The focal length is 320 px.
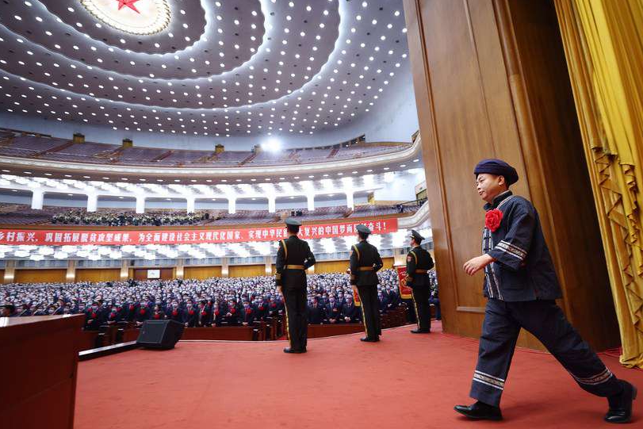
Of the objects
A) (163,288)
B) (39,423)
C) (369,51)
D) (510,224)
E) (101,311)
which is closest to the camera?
(39,423)

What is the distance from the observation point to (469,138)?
3401mm

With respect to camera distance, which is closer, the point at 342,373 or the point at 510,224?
the point at 510,224

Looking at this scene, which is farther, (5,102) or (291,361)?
(5,102)

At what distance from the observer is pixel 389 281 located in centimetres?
1082

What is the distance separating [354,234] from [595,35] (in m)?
15.3

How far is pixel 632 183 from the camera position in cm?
212

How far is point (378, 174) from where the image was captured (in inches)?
955

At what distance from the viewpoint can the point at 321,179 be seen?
938 inches

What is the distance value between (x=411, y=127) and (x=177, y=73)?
1513 cm

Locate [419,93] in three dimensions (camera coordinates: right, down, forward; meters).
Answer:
(1.34, -1.65, 4.47)

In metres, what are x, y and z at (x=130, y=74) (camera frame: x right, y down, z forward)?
(-10.98, -8.05, 19.17)

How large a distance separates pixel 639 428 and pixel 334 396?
4.26 feet

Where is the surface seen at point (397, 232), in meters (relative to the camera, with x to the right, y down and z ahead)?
(4.95, 1.20, 20.90)

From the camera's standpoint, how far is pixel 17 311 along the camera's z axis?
8.56 m

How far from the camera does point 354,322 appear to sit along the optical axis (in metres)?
6.46

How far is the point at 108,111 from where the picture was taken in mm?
22833

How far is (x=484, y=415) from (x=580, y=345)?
1.66ft

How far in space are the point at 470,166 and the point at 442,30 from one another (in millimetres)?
1810

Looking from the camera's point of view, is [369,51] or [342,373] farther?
[369,51]

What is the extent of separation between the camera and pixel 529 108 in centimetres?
279

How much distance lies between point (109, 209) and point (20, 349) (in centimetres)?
2793

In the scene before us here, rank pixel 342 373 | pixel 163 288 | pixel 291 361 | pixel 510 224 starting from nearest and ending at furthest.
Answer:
pixel 510 224 → pixel 342 373 → pixel 291 361 → pixel 163 288
